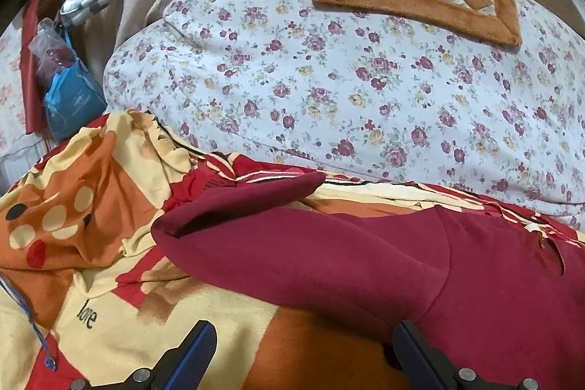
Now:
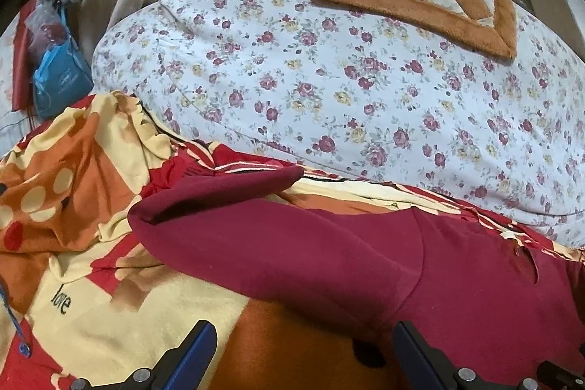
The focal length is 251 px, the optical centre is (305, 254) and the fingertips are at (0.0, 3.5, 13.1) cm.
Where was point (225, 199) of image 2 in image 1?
[248, 209]
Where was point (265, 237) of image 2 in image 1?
[290, 245]
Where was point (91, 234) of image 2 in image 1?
[115, 249]
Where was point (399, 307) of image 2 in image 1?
[428, 309]
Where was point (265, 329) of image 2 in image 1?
[296, 336]
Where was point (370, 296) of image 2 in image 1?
[397, 299]
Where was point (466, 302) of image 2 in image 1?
[493, 300]
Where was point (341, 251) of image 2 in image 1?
[367, 255]
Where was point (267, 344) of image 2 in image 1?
[299, 351]
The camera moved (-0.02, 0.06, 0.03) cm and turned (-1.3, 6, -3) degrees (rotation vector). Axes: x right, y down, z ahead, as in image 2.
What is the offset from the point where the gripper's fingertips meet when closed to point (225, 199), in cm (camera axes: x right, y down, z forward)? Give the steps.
Match in image 1: (248, 209)
Lens distortion: small
Corrected for the turn = (248, 209) rotated by (1.3, -6, 3) degrees = (222, 198)
Shift in x = 222 − 225 = -3 px, too small to triangulate
Depth ≈ 21.9 cm
Right of the camera ≈ -7.3 cm
Down from the camera ≈ -5.0 cm
Offset = (right, down, depth) − fingertips = (-7.3, -5.0, 21.9) − (0.0, 3.5, 13.1) = (-7.3, -8.5, 8.8) cm
Would the fingertips close on that exact spot? no
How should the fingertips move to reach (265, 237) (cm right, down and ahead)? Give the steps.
Match in image 1: (290, 245)
Lens distortion: small
Corrected for the turn = (290, 245) rotated by (1.3, -6, 3) degrees = (264, 238)
Shift in x = 264 − 265 = -1 px, too small to triangulate
Depth ≈ 18.5 cm
Right of the camera = (x − centre x) × depth / focal length = (265 − 305) × 18.5 / 251 = -2.9 cm
Down from the camera = (y − centre y) × depth / focal length = (237 − 254) × 18.5 / 251 = -1.3 cm
Offset = (right, down, depth) − fingertips = (-2.9, -1.3, 18.5) − (0.0, 3.5, 13.1) = (-2.9, -4.8, 5.4) cm
Would the fingertips close on that exact spot? no
